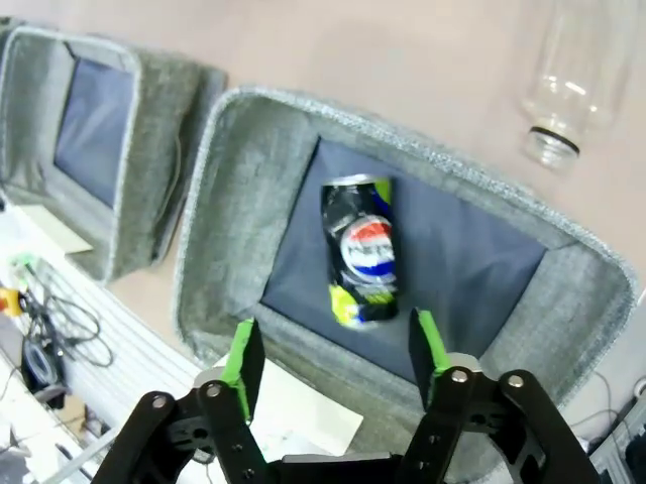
From the lens, the can seen at (360, 252) is about 257 millimetres away.
Looking through the camera, the surface at (359, 53) is about 280 millimetres away.
The distance from the camera to the surface at (513, 197) exceeds that to the surface at (421, 338) by 37 millimetres.
